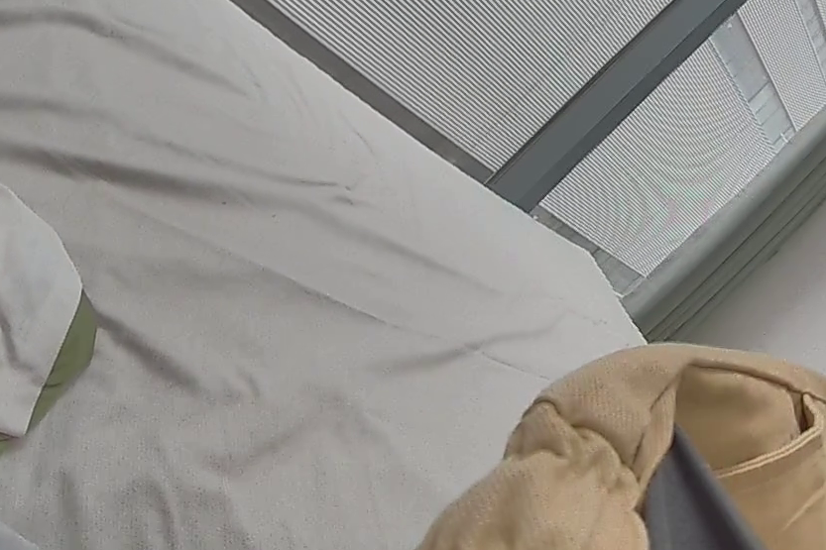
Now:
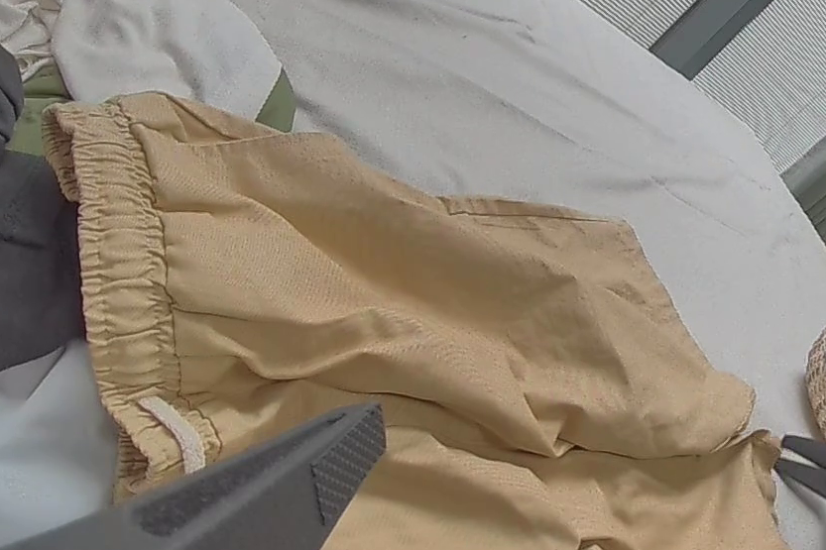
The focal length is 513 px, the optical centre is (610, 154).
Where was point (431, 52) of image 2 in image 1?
[240, 237]
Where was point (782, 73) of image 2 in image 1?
[632, 190]
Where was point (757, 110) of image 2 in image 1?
[613, 219]
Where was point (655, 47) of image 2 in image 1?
[509, 165]
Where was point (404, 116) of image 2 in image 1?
[204, 321]
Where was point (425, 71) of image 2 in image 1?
[231, 262]
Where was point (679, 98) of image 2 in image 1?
[514, 238]
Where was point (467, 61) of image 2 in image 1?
[278, 241]
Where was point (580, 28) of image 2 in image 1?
[417, 167]
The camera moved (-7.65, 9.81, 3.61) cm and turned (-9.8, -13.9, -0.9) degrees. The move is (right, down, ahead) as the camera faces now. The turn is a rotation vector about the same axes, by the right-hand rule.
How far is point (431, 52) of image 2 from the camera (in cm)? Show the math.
In image 1: (240, 237)
Lens distortion: too large to triangulate
Depth by eye: about 49.3 cm
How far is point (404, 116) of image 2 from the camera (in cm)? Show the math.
In image 1: (204, 321)
Lens distortion: too large to triangulate
Depth by eye: about 39.8 cm
